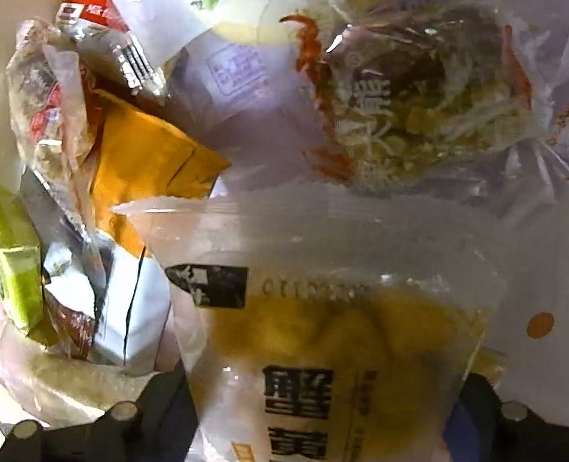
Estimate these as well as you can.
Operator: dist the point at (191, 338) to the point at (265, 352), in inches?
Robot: approximately 0.7 in
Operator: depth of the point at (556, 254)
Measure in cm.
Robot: approximately 9.1 cm
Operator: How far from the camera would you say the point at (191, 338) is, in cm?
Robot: approximately 8.4 cm
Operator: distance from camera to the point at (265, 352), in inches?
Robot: approximately 3.2 in
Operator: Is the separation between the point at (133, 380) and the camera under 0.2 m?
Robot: yes
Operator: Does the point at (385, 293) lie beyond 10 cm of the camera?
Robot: no
